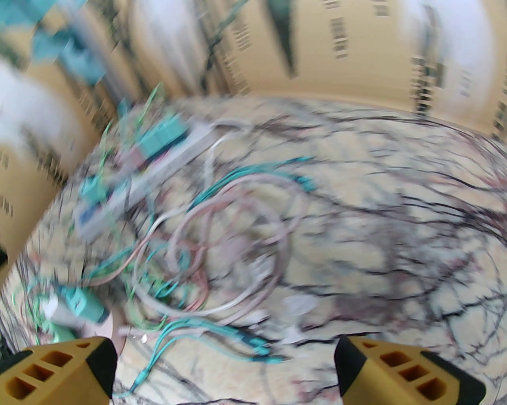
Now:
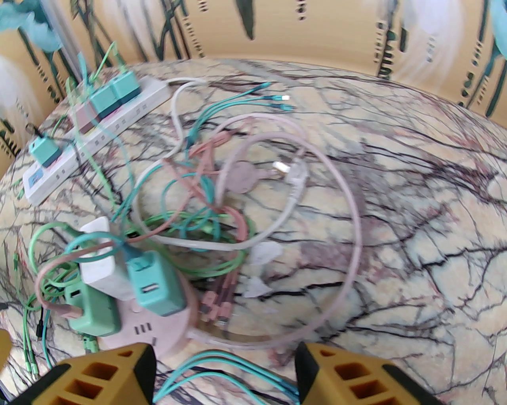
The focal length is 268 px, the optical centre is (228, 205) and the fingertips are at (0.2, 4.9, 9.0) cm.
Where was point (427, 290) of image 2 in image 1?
[444, 339]
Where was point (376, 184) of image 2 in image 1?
[408, 238]
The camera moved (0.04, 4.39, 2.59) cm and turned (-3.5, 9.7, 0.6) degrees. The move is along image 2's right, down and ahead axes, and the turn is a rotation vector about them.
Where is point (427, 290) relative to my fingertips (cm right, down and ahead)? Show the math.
In image 1: (444, 339)
Lens distortion: too large to triangulate
Estimated depth ≈ 19.4 cm
Right of the camera ≈ 19.9 cm
Down from the camera ≈ 8.5 cm
From the fingertips = (right, down, depth) − fingertips = (19.9, 8.5, 19.4) − (0.2, 4.9, 9.0) = (19.7, 3.6, 10.4) cm
Between the fingers? no
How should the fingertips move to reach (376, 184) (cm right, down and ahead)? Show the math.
In image 1: (408, 238)
Lens distortion: too large to triangulate
Estimated depth ≈ 26.9 cm
Right of the camera ≈ 16.9 cm
Down from the camera ≈ -2.3 cm
From the fingertips = (right, down, depth) − fingertips = (16.9, -2.3, 26.9) − (0.2, 4.9, 9.0) = (16.7, -7.2, 17.9) cm
Between the fingers? no
